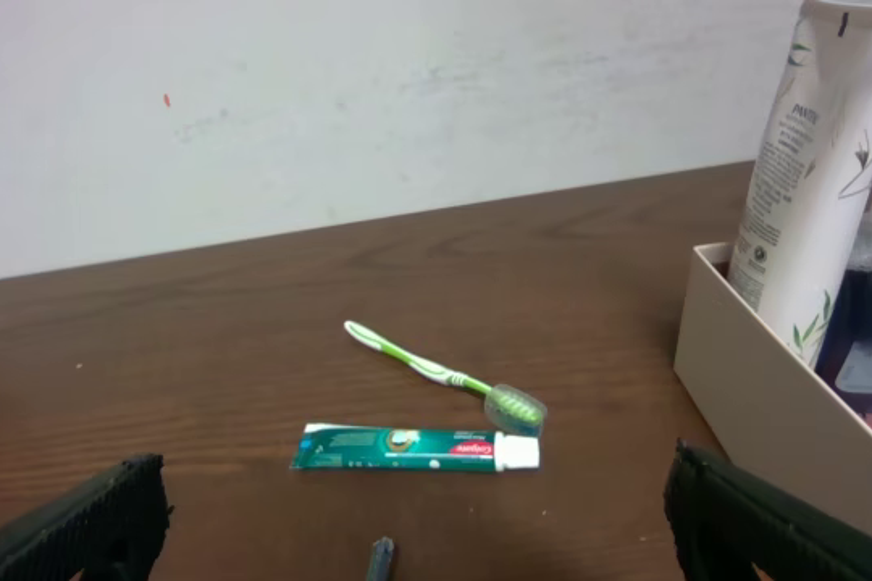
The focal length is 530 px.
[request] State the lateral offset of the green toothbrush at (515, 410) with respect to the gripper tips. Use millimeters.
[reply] I'd say 64 mm right.
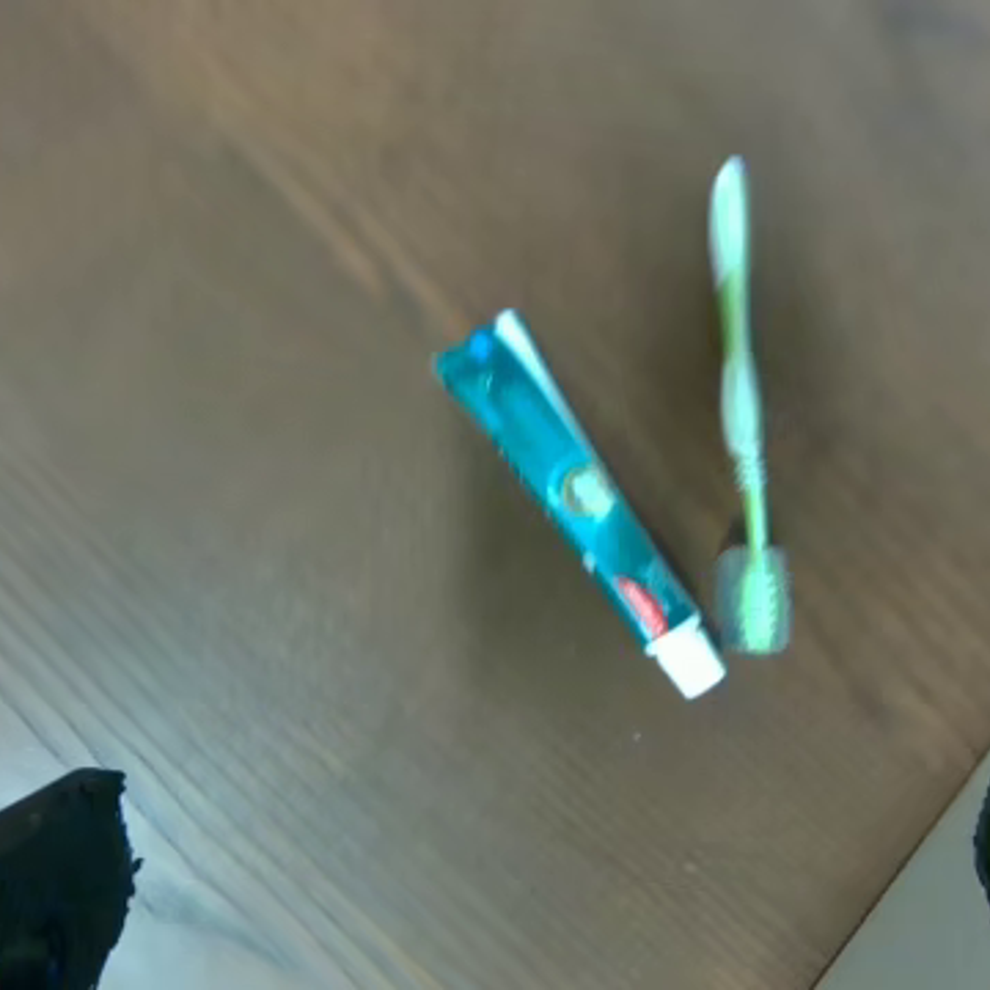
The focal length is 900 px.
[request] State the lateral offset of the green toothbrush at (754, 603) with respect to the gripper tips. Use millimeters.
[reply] I'd say 74 mm right.
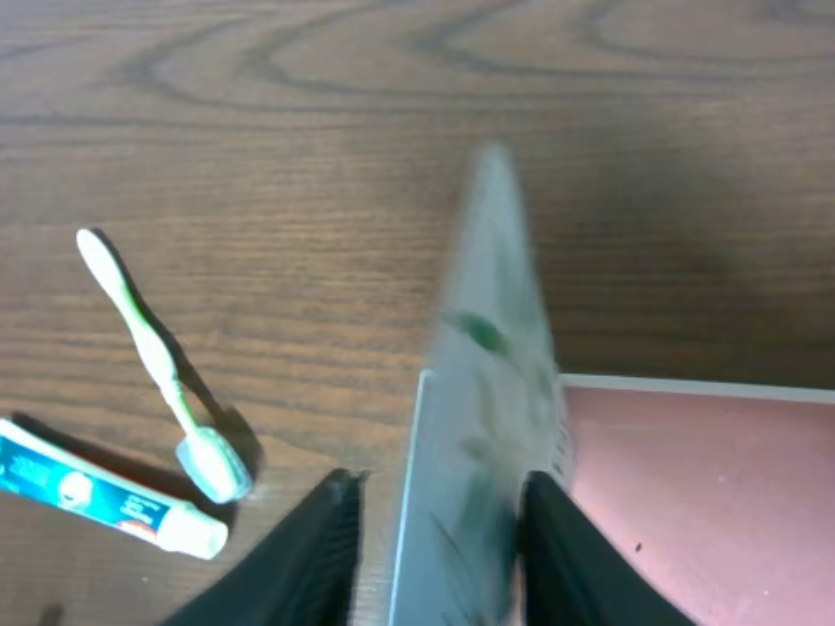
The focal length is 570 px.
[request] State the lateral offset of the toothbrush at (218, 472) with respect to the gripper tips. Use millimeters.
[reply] I'd say 98 mm left.
